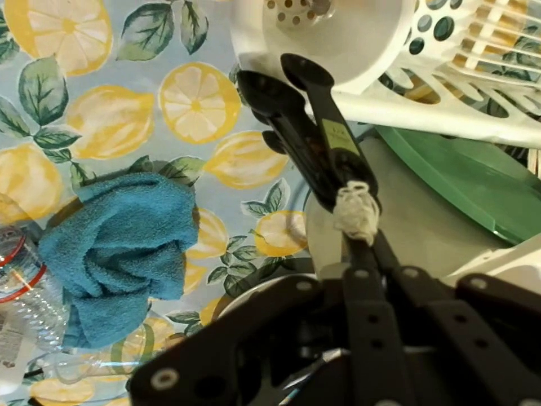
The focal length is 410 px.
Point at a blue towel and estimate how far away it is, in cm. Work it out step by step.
Pixel: (111, 251)
Endpoints: (105, 181), (142, 321)
Span in pixels = sqrt((142 - 105)^2 + (321 - 181)^2) = 145 px
Physical span: about 15.5 cm
Depth = focal length * physical span / span in pixels = 410 * 15.5 / 145 = 43.8 cm
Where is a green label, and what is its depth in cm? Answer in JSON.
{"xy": [339, 137], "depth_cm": 18.7}
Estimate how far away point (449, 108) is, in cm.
34.6
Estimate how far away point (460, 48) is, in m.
0.42
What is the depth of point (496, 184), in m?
0.45
